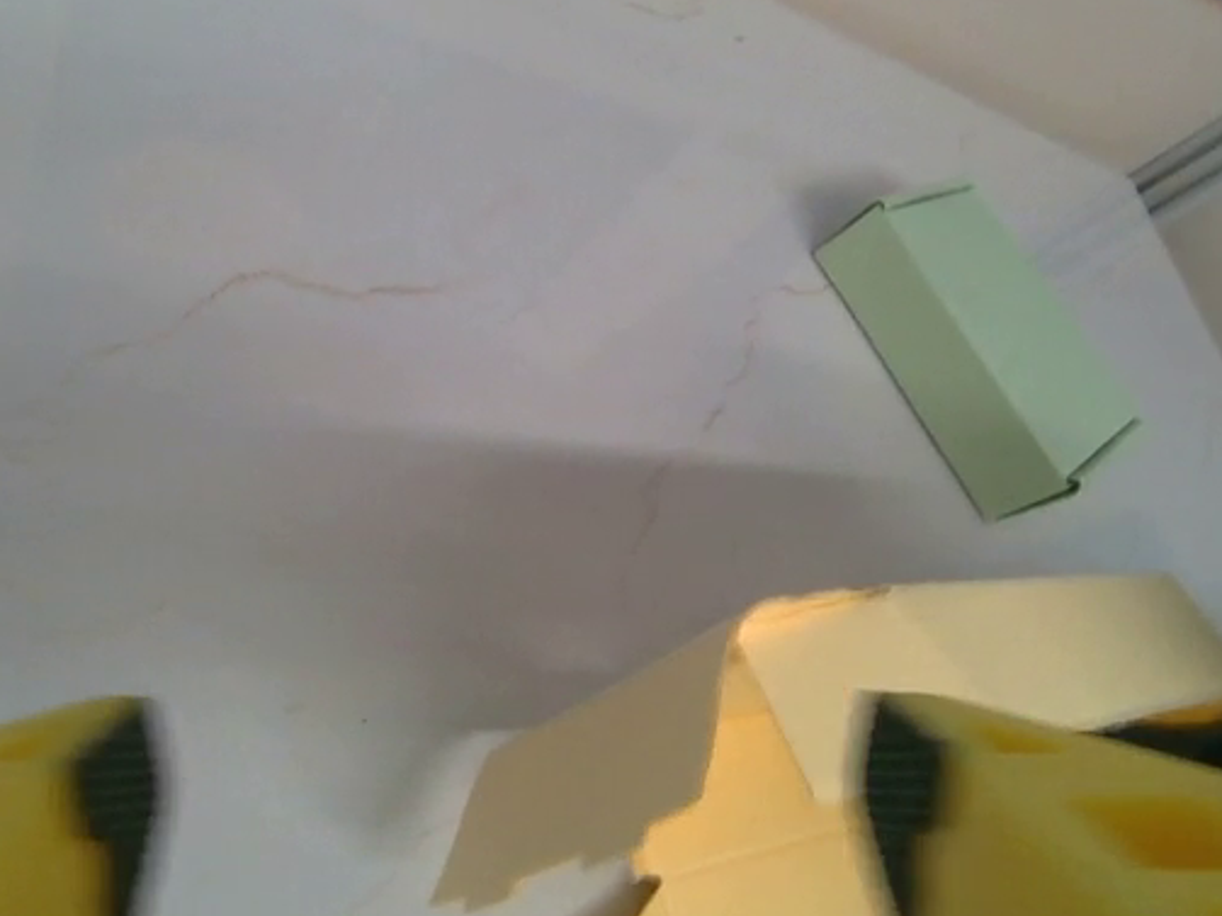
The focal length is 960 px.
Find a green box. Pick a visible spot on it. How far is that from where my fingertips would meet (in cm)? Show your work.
Where the fingertips would meet: pixel (510, 742), depth ≈ 9.4 cm
Green box: pixel (980, 353), depth ≈ 41.5 cm
Ahead = object depth - fingertip depth = 41.5 - 9.4 = 32.1 cm
Right of the fingertips ≈ 21.1 cm
Down from the fingertips ≈ -5.0 cm
Distance = √(ahead² + right² + down²) = √(32.1² + 21.1² + (-5.0)²) = 38.7 cm
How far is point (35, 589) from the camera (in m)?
0.22
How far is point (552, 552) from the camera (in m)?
0.30
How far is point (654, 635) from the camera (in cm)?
30.7
